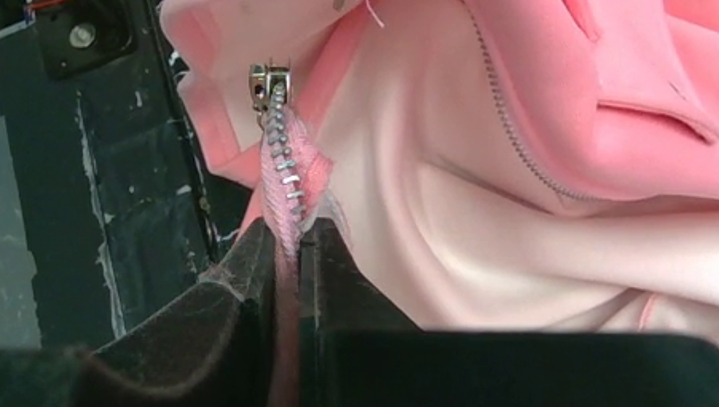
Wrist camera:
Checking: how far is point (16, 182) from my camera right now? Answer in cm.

46.5

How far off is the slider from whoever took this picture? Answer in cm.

14.2

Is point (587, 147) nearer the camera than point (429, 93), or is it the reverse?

point (587, 147)

